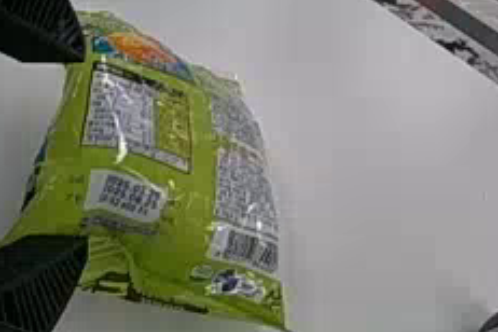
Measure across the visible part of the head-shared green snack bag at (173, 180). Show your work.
Real span ≈ 13.1 cm
Edges: (49, 134), (277, 219)
Span in pixels = √((277 − 49)² + (219 − 134)²) = 243 px
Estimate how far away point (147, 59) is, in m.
0.277
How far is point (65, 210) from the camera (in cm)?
21.2
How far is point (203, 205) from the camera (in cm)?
23.9
